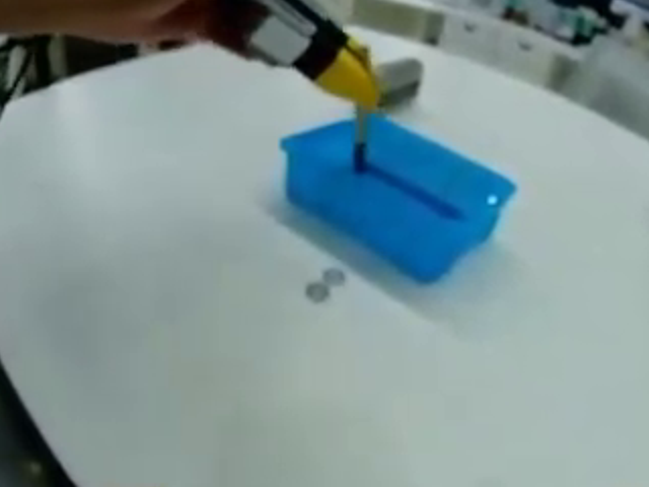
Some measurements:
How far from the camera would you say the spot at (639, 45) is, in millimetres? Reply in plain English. Along the camera's viewing axis, the spot at (639, 45) is 3572 millimetres out.
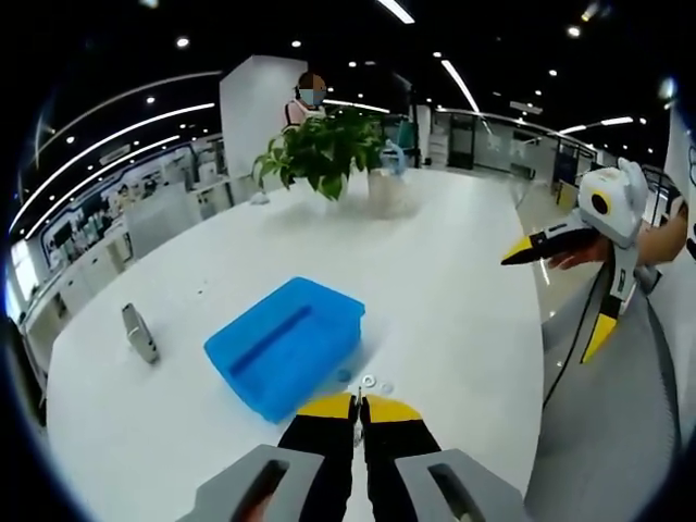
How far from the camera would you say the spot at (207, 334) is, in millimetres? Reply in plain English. Along the camera's viewing axis, the spot at (207, 334) is 299 millimetres out.
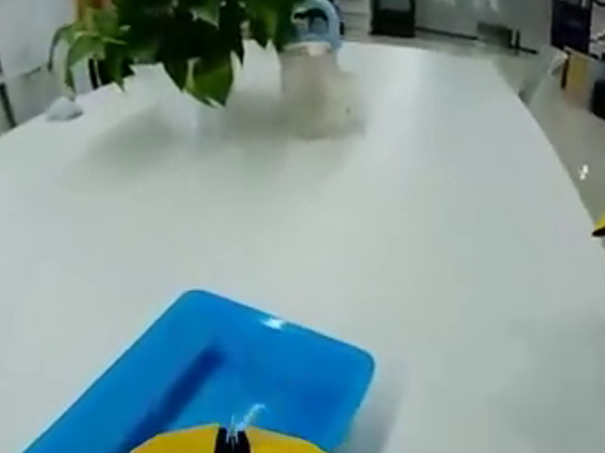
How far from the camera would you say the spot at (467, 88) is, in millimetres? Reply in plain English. Along the camera's viewing axis, the spot at (467, 88) is 878 millimetres out.
